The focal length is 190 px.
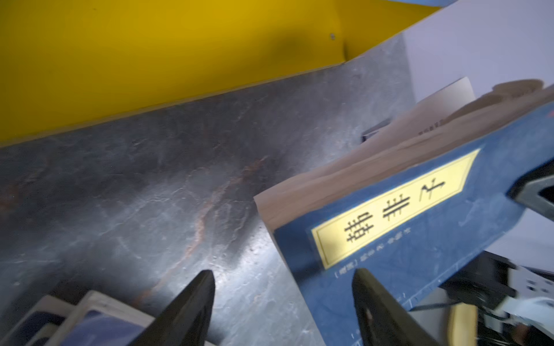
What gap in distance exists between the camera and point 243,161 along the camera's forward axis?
8.10 inches

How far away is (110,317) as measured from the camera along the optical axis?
0.11 m

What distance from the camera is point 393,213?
10.5 centimetres

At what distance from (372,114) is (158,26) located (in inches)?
13.95

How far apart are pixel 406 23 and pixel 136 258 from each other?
0.37 meters

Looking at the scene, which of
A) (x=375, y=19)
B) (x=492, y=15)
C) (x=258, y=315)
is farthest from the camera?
(x=492, y=15)

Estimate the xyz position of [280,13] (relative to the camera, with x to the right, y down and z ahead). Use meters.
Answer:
(0.001, -0.174, 0.231)

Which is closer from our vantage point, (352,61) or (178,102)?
(178,102)

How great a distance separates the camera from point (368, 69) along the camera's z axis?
0.37 meters

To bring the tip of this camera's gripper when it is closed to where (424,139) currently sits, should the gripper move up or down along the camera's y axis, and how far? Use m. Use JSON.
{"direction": "up", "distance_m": 0.066}

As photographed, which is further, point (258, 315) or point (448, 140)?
point (258, 315)

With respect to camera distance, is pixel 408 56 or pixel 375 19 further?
pixel 408 56

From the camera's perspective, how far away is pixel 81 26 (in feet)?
0.42

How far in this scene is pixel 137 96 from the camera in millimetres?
145

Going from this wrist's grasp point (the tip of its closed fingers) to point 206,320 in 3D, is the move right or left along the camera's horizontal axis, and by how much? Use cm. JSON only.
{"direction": "left", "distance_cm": 3.2}

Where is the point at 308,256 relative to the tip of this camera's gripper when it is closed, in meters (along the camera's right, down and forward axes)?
(0.015, -0.011, 0.002)

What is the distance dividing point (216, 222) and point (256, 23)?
0.653 ft

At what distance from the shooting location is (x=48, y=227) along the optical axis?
0.401 ft

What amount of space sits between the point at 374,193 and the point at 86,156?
0.18 m

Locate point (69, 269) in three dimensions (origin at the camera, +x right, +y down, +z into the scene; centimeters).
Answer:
(-13.7, 6.0, 12.7)

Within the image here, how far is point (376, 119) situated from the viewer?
1.264 ft

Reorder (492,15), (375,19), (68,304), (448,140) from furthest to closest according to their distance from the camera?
(492,15), (375,19), (68,304), (448,140)

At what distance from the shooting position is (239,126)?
20.5cm

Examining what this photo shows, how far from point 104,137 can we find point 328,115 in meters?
0.26

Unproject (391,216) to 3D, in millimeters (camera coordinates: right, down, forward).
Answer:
(60, 23, 105)

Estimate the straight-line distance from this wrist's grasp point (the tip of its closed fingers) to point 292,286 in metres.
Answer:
0.17
